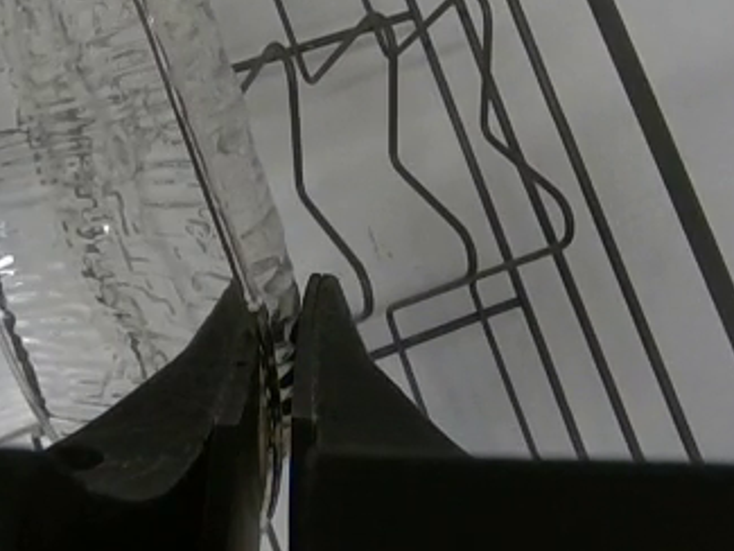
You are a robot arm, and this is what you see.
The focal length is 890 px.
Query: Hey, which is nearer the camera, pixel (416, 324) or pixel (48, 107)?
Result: pixel (48, 107)
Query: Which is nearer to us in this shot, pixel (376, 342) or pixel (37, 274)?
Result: pixel (37, 274)
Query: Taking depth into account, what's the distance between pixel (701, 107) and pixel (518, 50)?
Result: around 7.7 centimetres
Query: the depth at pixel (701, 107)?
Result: around 35.4 centimetres
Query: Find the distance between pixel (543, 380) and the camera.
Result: around 33.2 centimetres
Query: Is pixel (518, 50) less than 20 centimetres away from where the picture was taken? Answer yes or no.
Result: no
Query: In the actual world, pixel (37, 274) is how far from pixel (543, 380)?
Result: around 19.2 centimetres
